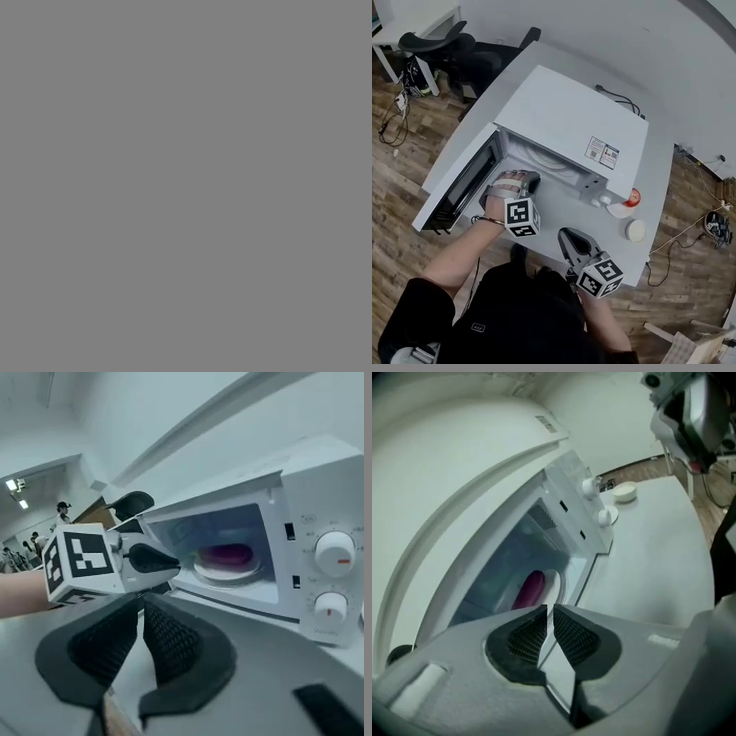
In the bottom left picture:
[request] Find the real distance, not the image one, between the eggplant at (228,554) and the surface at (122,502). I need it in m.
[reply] roughly 0.65m
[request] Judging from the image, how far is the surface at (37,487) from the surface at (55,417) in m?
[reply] roughly 2.78m
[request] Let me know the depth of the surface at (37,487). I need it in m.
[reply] roughly 3.11m
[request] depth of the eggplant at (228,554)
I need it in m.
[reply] roughly 0.38m
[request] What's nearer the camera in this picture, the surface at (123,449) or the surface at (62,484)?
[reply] the surface at (123,449)
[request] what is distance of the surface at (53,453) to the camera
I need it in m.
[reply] roughly 1.54m
